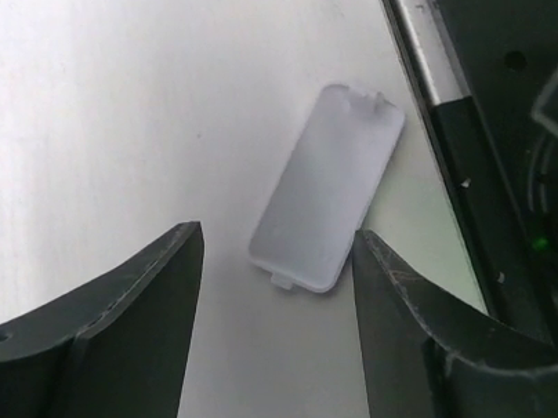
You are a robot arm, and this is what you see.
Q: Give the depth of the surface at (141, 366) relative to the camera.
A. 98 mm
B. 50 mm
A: A
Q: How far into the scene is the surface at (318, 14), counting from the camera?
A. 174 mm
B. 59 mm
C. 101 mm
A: A
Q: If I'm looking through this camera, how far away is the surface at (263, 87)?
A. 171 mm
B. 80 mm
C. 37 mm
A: A
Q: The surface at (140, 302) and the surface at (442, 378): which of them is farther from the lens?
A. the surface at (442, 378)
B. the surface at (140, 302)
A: B
